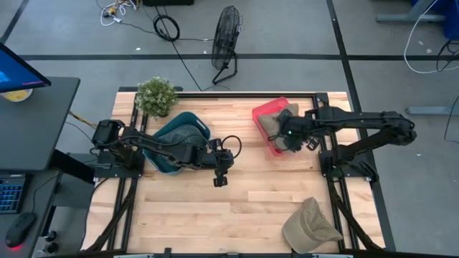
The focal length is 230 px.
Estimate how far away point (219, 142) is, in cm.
87.7
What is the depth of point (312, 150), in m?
0.83
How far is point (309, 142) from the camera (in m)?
0.82
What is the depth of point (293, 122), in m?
0.69
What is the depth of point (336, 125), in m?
0.64
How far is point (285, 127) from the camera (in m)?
0.71
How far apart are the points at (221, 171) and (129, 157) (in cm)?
36.8
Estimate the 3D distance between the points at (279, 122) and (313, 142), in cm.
14.6
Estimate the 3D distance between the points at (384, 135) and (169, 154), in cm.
68.9
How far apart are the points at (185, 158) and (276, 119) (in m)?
0.35
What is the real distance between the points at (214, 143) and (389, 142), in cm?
58.1
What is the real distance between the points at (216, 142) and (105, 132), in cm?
37.9
